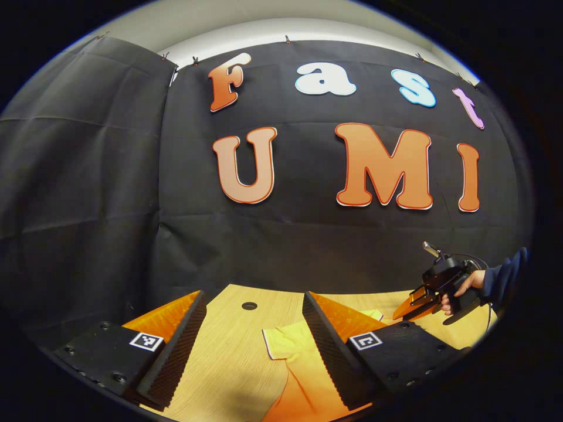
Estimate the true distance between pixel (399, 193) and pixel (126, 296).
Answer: The distance is about 132.6 cm.
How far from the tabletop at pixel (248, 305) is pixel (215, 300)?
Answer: I get 13.3 cm.
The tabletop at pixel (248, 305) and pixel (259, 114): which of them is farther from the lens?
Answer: Farther: pixel (259, 114)
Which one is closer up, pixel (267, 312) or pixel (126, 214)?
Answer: Should be pixel (267, 312).
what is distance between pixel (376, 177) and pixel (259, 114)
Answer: Around 58.6 cm, point to point.
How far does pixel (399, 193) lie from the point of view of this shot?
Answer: 61.3 cm.
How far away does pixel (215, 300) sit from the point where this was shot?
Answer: Roughly 61.0 cm.
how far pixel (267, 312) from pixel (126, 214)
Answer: Looks like 79.8 cm.
